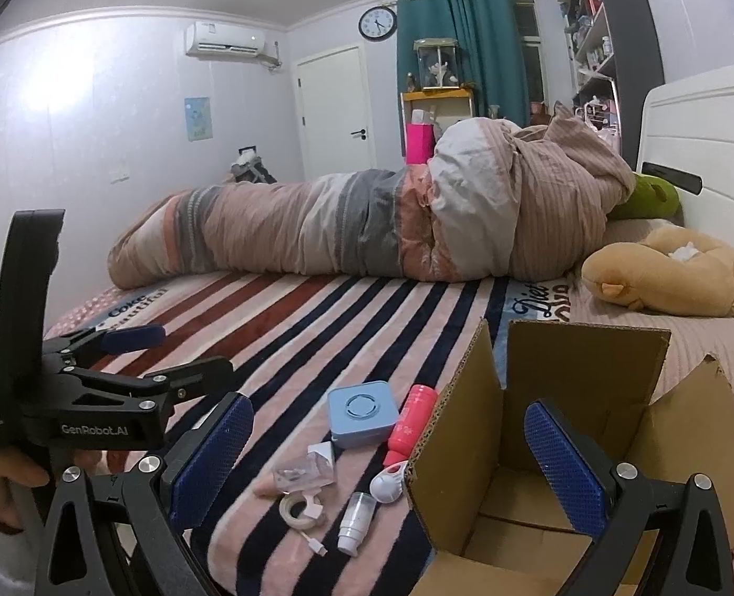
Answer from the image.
I want the depth gap: how far behind the spot at [559, 314] is the spot at [463, 294] (millimeters)? Leave out the unit.
137
What's the camera depth reading for the spot at [600, 242] (millimeters)? Leave out the unit.
526
Can you see whether the spot at [525, 271] or the spot at [594, 373] is farther from the camera?
spot at [525, 271]
What is the depth value of the spot at [437, 382] (millimeters)? Leave out the unit.
425
What's the spatial distance between the spot at [437, 382] and the spot at [525, 271] (millimeters)? Leave out the unit.
368
